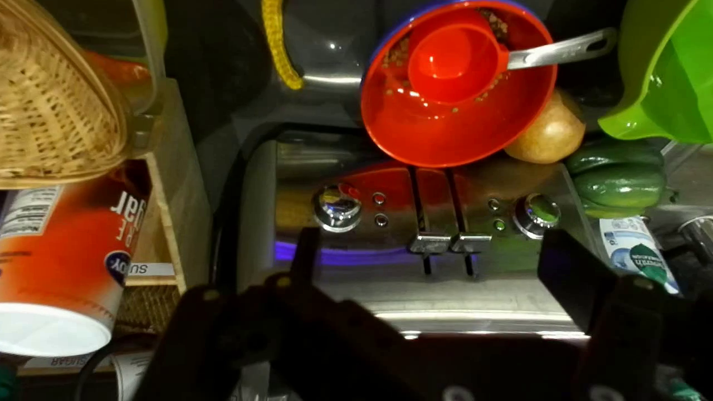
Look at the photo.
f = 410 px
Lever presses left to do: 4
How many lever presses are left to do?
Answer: There are 4 lever presses left to do.
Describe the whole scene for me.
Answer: A dark gripper is in front of a shiny metal appliance with two knobs and two levers. Around it are a red bowl with a red measuring cup in it, an onion, a green vegetable and a bright green container. A wicker basket, a wooden box and a red canister are on the left.
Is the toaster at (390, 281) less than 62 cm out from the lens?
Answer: yes
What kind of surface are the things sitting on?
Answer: They appear to be on a dark, glossy countertop, like one in a kitchen.
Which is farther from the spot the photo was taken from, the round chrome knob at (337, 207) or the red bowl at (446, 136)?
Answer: the red bowl
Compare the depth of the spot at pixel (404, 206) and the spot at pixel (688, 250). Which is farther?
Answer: the spot at pixel (688, 250)
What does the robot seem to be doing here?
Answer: The gripper seems to be reaching toward the controls on the front of a shiny metal toaster.
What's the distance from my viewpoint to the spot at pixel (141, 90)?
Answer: 25.3 cm
